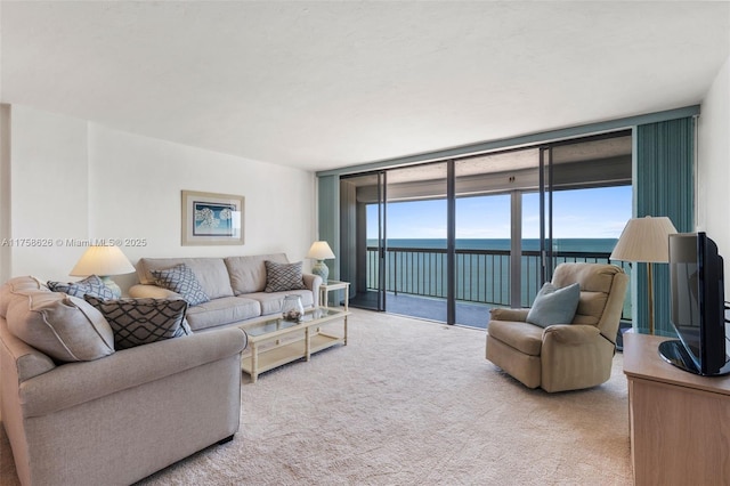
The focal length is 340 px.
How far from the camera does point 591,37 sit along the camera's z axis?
1915 millimetres

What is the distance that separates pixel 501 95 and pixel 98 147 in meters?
3.91

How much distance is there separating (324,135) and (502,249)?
3.50 metres

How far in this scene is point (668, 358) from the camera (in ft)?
4.92

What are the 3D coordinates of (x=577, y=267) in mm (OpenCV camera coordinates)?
(1811, 209, 2871)

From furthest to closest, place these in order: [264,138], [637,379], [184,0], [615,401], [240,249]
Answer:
[240,249]
[264,138]
[615,401]
[184,0]
[637,379]

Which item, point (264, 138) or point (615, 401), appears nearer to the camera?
point (615, 401)

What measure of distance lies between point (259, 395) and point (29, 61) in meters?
2.69

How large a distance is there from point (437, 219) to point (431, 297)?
1457 mm

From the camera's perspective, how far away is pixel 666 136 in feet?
9.94

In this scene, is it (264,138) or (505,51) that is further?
(264,138)

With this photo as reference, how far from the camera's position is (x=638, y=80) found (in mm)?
2451

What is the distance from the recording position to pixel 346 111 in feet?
9.95

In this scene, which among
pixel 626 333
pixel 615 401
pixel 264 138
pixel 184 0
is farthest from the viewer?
pixel 264 138

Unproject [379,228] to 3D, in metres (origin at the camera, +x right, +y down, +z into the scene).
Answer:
(0.22, -0.22, 5.19)

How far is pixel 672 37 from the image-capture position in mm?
1915

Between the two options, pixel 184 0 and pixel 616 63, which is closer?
pixel 184 0

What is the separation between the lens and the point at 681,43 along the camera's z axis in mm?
1983

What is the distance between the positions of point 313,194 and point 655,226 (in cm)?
468

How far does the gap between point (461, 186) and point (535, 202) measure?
6.21 ft

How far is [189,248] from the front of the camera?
14.0ft

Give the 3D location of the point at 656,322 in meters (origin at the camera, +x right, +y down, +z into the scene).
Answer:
(2.66, 0.72, 3.08)

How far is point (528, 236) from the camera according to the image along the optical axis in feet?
15.7
